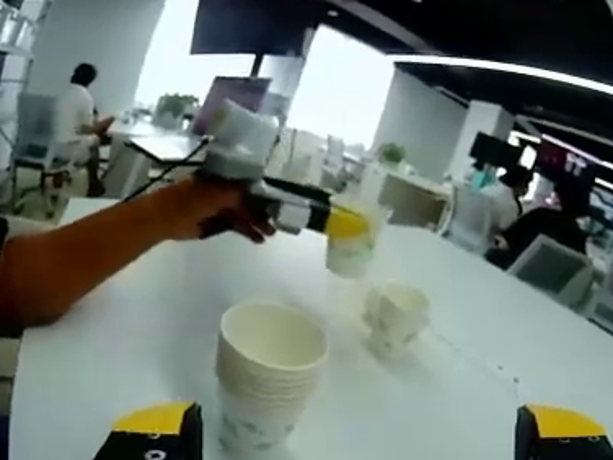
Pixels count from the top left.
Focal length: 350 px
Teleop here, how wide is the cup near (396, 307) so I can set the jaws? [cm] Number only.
8.4
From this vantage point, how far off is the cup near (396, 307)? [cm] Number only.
42.5
